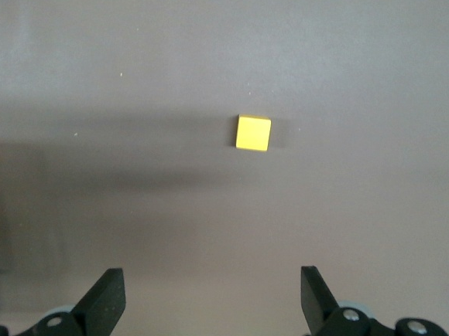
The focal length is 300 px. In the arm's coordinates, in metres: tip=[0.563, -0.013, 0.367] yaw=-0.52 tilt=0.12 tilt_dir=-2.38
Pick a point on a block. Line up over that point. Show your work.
Block: pixel (253, 134)
Going straight down, the gripper lands at: (231, 148)
Offset right in the image ≈ 0.036 m
Offset up in the image ≈ 0.031 m
Image right, in the arm's axes = (cos(yaw), sin(yaw)) = (cos(-0.52), sin(-0.52)) = (0.868, -0.497)
Image up, in the arm's axes = (-sin(yaw), cos(yaw)) = (0.497, 0.868)
Move = offset right × image right + offset up × image up = 0.036 × (0.868, -0.497) + 0.031 × (0.497, 0.868) = (0.047, 0.009) m
Goal = tip + move = (0.563, -0.013) + (0.047, 0.009) = (0.610, -0.004) m
Length of the move = √(0.047² + 0.009²) = 0.048 m
Lined up already (within 0.02 m)? 0.048 ≥ 0.02, so no
